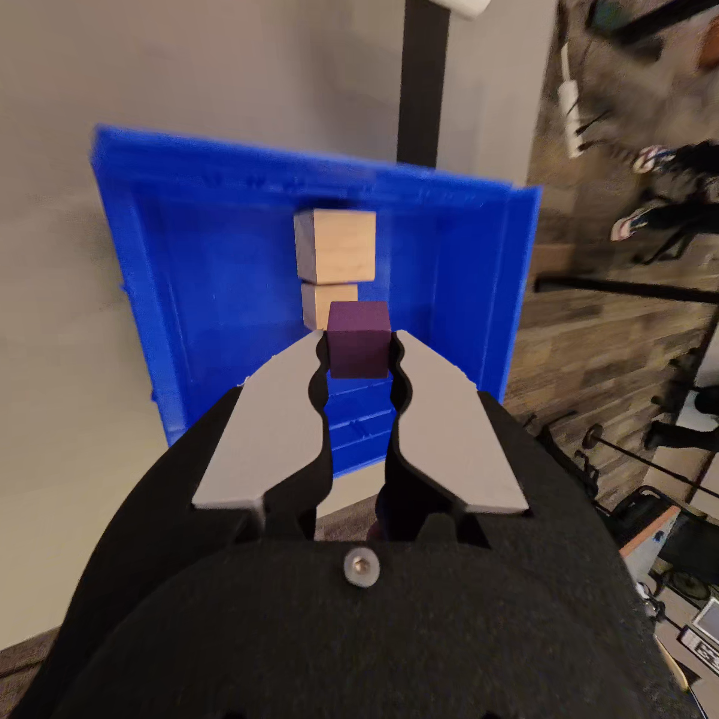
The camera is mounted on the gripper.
Order the purple cube at column 358, row 342 and the blue bin at column 467, row 272 by distance to the camera: which is closest?
Answer:
the purple cube
Which is more close to camera, pixel column 596, row 441 or pixel column 627, row 130?
Answer:
pixel column 627, row 130
How much distance separates the camera from pixel column 34, row 337?
Answer:
approximately 0.20 m
Can you tell me whether pixel column 613, row 427 or pixel column 710, row 21 is closer to the camera?
Answer:
pixel column 710, row 21
pixel column 700, row 655 further from lens than pixel column 40, row 328
Answer:
yep
Tell me the distance between the purple cube at column 358, row 342 and the blue bin at column 467, row 272.
Answer:
approximately 0.24 m
